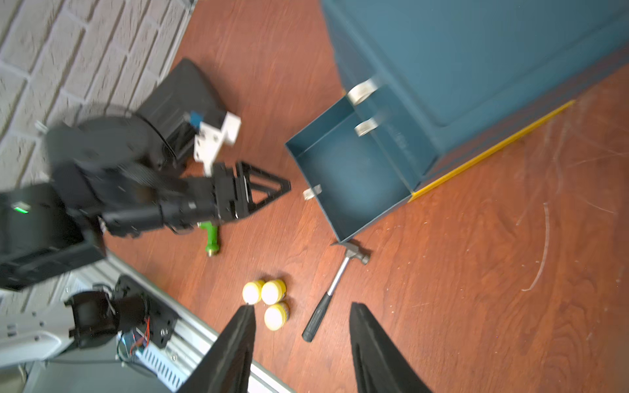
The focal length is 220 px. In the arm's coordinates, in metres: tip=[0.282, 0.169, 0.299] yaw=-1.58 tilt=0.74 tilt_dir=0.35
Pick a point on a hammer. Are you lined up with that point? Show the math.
Hammer: pixel (352, 251)
Spot straight below the gripper: (359, 265)
Error right in the image ≈ -0.008 m
Error up in the image ≈ 0.021 m
Image right, in the arm's axes = (cos(yaw), sin(yaw)) = (cos(-1.58), sin(-1.58)) = (-0.009, -1.000)
Image up, in the arm's axes = (-sin(yaw), cos(yaw)) = (1.000, -0.009)
Move = error right × image right + error up × image up = -0.008 × (-0.009, -1.000) + 0.021 × (1.000, -0.009) = (0.021, 0.008) m
Goal = tip + move = (0.282, 0.169) + (0.021, 0.008) = (0.303, 0.177) m
Distance to move = √(0.021² + 0.008²) = 0.022 m
Lined up (within 0.02 m)? 0.022 ≥ 0.02, so no
